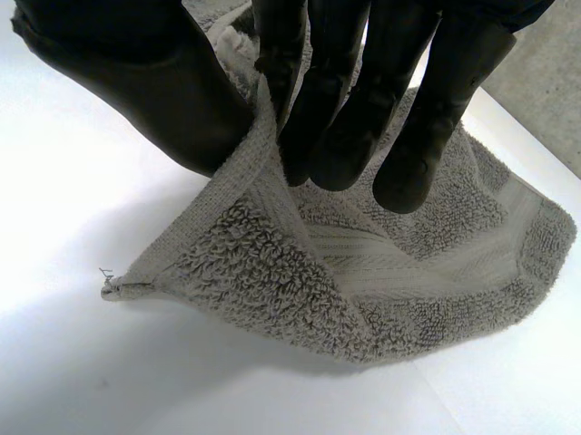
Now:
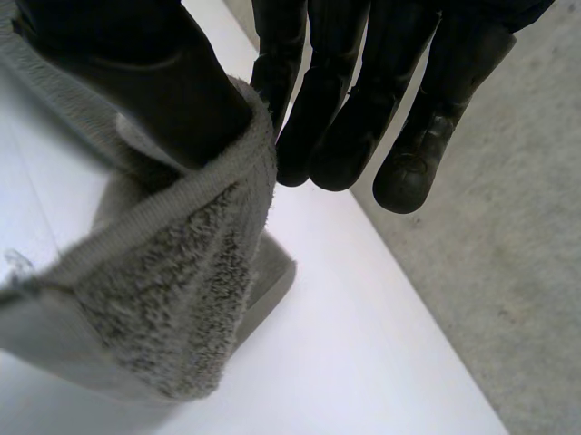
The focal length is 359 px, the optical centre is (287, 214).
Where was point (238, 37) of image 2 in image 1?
out of view
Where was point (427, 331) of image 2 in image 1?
out of view
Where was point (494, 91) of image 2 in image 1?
out of view
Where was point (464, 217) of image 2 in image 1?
out of view
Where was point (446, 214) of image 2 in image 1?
out of view
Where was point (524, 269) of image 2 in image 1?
out of view
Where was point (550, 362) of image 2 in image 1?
out of view
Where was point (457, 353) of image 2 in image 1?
out of view
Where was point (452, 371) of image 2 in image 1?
out of view
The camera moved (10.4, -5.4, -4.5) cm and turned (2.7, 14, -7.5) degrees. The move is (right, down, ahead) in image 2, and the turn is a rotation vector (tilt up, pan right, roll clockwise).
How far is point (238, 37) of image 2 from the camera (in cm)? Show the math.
Match in image 1: out of view, so can't triangulate
Depth by eye ≈ 78.0 cm
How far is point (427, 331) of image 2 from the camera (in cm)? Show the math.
Match in image 1: out of view, so can't triangulate
Depth by eye ≈ 60.0 cm
